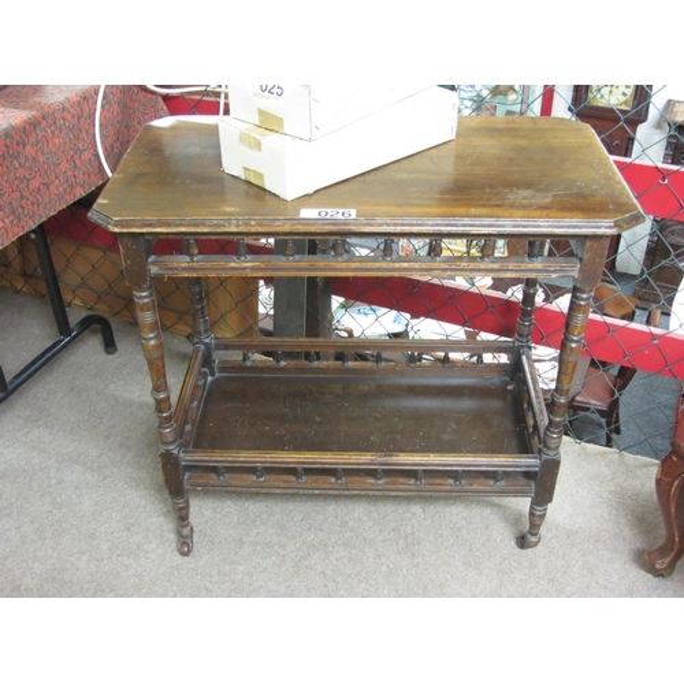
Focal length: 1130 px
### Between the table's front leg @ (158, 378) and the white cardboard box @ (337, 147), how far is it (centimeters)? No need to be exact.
45 centimeters

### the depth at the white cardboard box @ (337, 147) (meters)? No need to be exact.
1.60 meters

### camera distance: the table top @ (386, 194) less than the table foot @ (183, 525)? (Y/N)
Y

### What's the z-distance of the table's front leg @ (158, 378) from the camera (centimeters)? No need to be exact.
174 centimeters

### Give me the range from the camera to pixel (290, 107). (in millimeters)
1555 millimeters

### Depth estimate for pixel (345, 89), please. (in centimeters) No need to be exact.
156 centimeters

